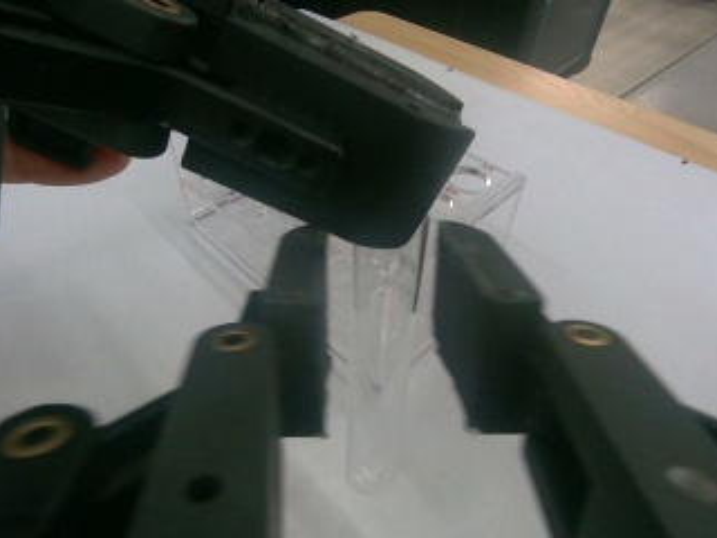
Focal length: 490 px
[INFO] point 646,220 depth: 11.6 inches.
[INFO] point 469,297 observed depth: 3.2 inches.
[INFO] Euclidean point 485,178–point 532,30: 55.3 inches.
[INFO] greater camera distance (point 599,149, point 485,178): Point 599,149.
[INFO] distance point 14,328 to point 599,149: 14.6 inches.
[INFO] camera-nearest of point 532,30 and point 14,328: Point 14,328.
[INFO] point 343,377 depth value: 8.4 inches.
